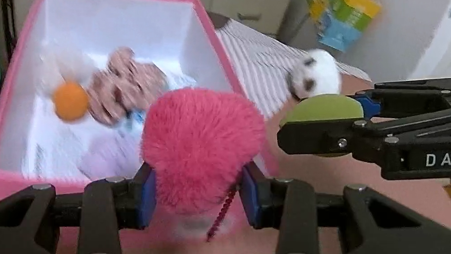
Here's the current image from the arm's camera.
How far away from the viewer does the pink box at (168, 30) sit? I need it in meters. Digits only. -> 0.461
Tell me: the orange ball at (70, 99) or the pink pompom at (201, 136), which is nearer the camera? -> pink pompom
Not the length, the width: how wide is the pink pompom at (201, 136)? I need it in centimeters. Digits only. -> 4.7
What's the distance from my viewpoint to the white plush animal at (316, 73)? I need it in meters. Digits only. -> 0.460
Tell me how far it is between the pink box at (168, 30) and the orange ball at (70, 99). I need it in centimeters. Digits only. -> 17.6
